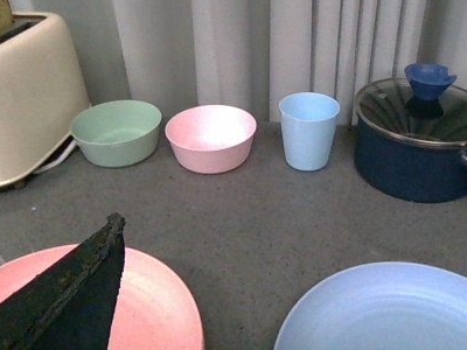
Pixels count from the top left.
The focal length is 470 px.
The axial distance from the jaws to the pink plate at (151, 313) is 18.6 centimeters.
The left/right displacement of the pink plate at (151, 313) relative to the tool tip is 11.3 centimeters left.
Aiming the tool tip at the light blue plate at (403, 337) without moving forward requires 9.8 centimeters right and 27.1 centimeters down.
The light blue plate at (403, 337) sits 38.5 centimeters from the camera.
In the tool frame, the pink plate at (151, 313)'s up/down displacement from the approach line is 25.8 centimeters down.
